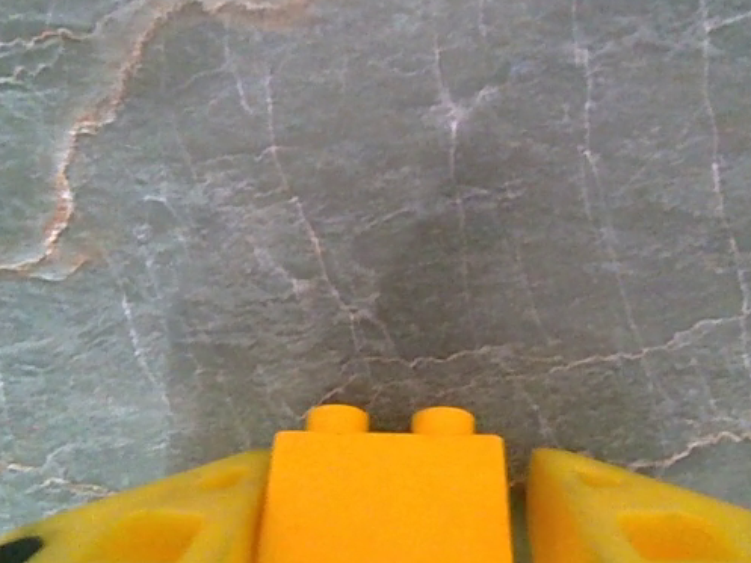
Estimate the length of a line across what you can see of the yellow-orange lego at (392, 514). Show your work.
Real size ≈ 3.2 cm
Edges: (263, 514), (508, 514)
Apparent size = 508 − 263 = 245 px
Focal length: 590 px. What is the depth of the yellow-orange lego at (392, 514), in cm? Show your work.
Depth = focal length × real size / apparent size = 590 × 3.2 / 245 = 7.7 cm
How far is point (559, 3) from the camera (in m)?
0.087
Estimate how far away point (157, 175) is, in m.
0.090
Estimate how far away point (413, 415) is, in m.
0.093
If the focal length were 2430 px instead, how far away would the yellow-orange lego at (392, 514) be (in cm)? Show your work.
Depth = focal length × real size / apparent size = 2430 × 3.2 / 245 = 31.7 cm
